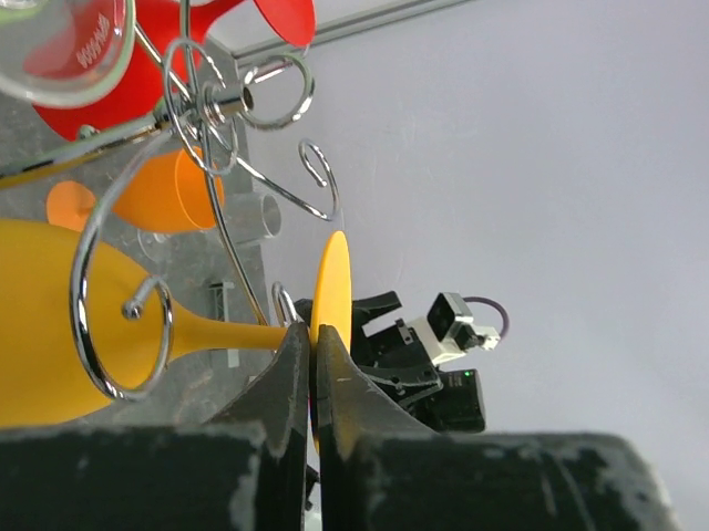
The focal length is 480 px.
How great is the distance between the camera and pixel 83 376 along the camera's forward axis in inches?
5.32

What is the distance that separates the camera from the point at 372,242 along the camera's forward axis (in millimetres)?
930

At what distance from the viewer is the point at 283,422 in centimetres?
7.2

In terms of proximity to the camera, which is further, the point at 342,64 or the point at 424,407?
the point at 342,64

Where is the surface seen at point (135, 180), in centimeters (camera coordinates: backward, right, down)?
(-44.4, -21.0, -8.1)

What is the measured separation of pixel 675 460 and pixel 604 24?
2.388 feet

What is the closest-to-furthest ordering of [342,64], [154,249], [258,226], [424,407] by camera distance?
[424,407] → [258,226] → [154,249] → [342,64]

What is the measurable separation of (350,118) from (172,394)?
0.603 metres

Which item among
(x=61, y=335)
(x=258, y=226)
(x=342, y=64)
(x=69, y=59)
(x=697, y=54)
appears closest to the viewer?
(x=69, y=59)

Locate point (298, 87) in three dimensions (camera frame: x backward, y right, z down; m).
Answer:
(-0.961, -0.115, -0.359)

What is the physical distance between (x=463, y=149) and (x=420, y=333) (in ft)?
1.565

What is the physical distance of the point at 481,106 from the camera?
34.42 inches

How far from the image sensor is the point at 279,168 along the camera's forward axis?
3.193ft

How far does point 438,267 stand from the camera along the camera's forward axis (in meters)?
0.900

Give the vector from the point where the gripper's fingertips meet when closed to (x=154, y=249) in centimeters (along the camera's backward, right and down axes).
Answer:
(-48.5, -26.1, -4.1)

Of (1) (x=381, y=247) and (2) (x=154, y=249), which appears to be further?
(1) (x=381, y=247)

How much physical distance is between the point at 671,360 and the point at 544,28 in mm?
596

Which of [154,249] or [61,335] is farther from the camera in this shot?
[154,249]

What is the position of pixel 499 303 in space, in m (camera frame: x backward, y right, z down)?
(-0.873, 0.256, 0.068)

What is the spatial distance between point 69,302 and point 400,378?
358 mm

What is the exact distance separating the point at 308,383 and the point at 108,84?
0.088 metres

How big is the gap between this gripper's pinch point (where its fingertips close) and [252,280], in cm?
77.5

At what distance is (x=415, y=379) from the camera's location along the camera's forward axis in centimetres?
45.1

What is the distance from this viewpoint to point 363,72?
927mm

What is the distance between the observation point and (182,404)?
0.648 metres

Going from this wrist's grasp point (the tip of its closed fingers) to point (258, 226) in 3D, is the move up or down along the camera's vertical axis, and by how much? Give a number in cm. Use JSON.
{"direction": "up", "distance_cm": 6.6}

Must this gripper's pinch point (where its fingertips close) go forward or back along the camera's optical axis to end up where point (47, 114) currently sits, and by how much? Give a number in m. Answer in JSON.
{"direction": "forward", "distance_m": 0.138}
